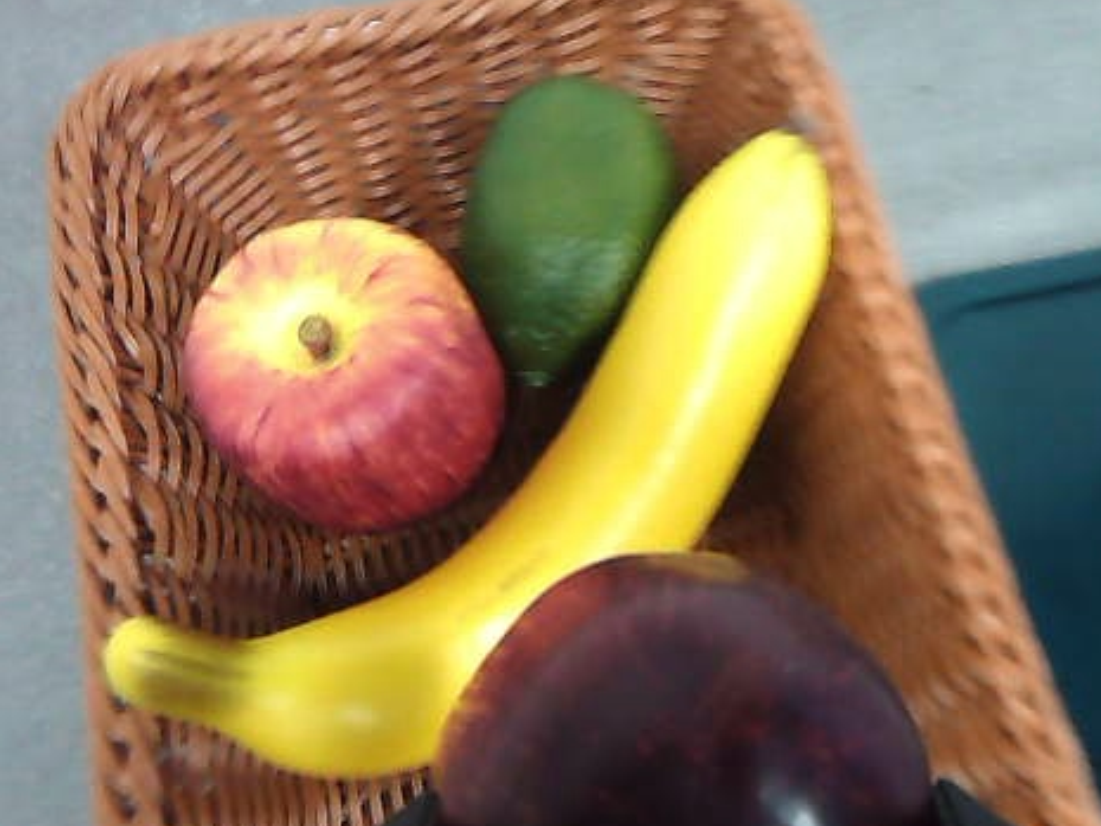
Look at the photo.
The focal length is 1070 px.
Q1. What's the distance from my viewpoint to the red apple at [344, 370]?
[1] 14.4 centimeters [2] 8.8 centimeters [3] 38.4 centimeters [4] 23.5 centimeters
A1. 4

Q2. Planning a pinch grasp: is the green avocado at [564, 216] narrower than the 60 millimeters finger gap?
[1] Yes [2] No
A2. 1

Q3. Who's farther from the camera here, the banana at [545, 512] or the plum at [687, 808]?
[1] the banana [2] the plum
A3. 1

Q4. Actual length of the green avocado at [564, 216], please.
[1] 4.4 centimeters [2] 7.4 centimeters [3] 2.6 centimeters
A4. 2

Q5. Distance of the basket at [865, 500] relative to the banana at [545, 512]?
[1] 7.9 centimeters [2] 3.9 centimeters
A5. 1

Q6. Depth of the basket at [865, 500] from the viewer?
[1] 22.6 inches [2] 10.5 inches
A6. 2

